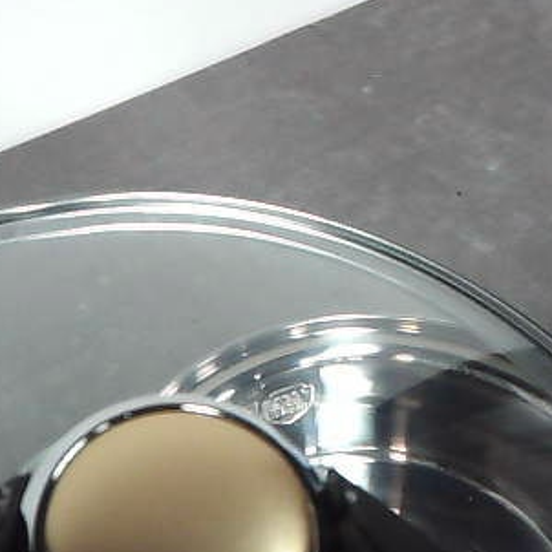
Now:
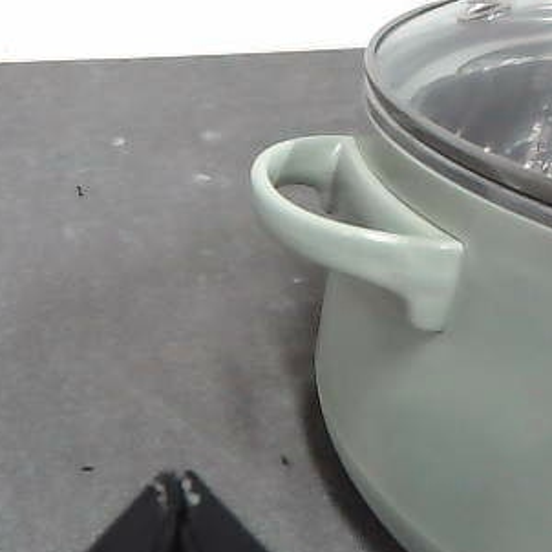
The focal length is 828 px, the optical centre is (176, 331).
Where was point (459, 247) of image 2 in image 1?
out of view
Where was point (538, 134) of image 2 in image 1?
hidden
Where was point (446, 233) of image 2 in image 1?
out of view
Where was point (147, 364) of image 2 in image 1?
out of view
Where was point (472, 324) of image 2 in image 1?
out of view
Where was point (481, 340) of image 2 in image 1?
out of view
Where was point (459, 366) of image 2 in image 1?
out of view
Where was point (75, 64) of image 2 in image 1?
out of view
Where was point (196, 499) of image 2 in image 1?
on the gripper
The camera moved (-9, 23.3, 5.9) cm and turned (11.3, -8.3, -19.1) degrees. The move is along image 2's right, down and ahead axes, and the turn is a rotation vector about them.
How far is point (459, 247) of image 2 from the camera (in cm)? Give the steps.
Match in image 1: out of view, so can't triangulate
Depth by eye: about 19.5 cm
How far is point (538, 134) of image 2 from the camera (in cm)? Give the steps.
Match in image 1: hidden, so can't triangulate
Depth by eye: about 31.7 cm
